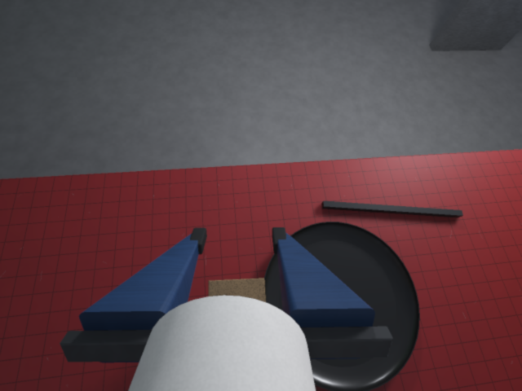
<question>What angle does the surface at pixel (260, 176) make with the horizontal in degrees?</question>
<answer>0</answer>
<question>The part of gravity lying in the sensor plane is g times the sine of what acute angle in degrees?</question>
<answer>23</answer>
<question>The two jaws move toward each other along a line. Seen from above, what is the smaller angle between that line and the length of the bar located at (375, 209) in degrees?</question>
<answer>3</answer>
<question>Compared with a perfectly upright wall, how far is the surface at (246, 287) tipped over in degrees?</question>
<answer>90</answer>
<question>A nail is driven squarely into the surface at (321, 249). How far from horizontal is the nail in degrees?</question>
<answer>90</answer>
